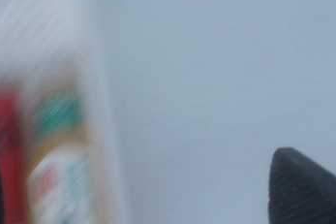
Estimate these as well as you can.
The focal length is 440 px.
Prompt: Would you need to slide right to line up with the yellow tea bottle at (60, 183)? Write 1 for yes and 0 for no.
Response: 0

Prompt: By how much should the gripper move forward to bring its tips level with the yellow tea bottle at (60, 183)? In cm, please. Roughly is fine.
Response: 21

